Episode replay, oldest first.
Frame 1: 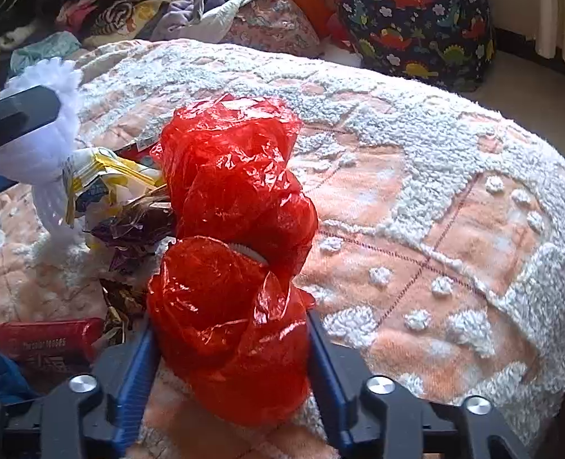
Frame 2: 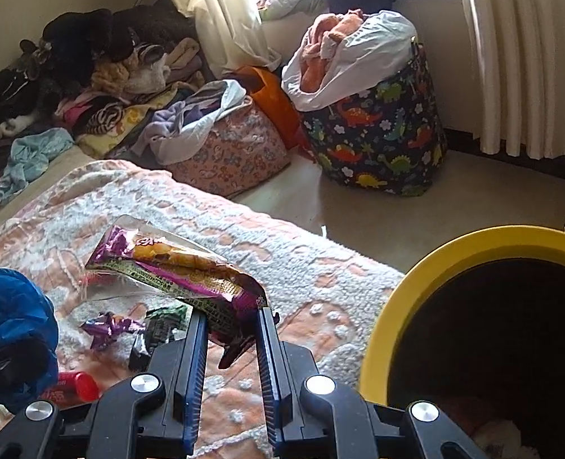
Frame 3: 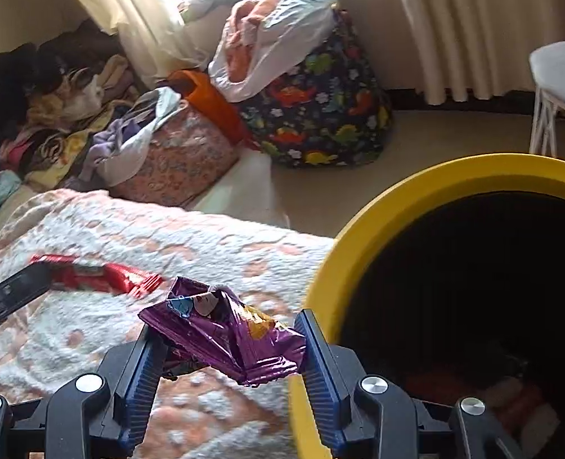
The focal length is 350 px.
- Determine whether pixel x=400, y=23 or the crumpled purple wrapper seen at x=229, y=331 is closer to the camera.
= crumpled purple wrapper seen at x=229, y=331
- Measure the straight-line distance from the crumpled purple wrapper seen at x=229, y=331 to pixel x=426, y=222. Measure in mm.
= 173
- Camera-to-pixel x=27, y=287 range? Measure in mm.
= 178
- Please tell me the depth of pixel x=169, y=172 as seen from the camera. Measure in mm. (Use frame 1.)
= 134
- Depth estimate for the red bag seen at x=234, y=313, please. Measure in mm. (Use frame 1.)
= 99
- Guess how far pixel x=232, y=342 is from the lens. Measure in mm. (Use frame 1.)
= 94
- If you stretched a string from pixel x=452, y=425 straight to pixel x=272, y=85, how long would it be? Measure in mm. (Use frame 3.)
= 1028
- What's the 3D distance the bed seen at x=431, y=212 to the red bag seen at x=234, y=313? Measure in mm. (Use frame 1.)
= 112
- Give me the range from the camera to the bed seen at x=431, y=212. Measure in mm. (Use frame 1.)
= 160
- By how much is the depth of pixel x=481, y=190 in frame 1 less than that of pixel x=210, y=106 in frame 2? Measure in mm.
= 1226
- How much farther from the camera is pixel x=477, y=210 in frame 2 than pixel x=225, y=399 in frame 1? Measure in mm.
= 933
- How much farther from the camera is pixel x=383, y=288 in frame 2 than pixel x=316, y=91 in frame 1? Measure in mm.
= 65
